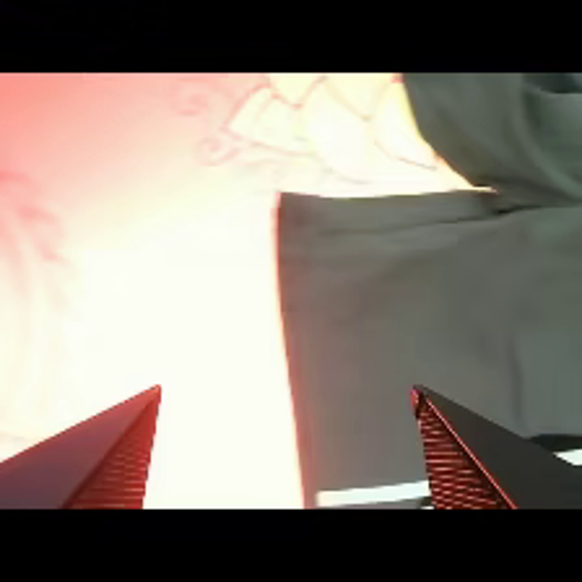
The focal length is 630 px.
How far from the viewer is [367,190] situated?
0.497m

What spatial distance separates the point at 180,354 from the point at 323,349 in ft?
0.344

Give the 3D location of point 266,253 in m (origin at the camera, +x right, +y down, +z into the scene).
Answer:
(-0.004, -0.037, 0.480)

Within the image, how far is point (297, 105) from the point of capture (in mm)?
517

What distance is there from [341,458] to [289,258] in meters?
0.153

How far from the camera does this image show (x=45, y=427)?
0.442m

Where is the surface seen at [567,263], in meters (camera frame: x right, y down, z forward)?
(0.230, -0.029, 0.485)

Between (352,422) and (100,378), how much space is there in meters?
0.184

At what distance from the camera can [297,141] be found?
1.665 ft

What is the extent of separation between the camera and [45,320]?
46.3cm

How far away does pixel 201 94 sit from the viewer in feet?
1.700

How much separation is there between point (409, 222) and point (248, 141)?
14.5 centimetres

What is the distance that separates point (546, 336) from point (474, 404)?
78 millimetres

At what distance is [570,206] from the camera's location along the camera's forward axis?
1.652 ft

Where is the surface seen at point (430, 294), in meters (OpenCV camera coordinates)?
(0.120, -0.005, 0.474)

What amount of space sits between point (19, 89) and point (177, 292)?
22.4 centimetres

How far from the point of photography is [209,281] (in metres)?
0.473

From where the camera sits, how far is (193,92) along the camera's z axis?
1.703 feet
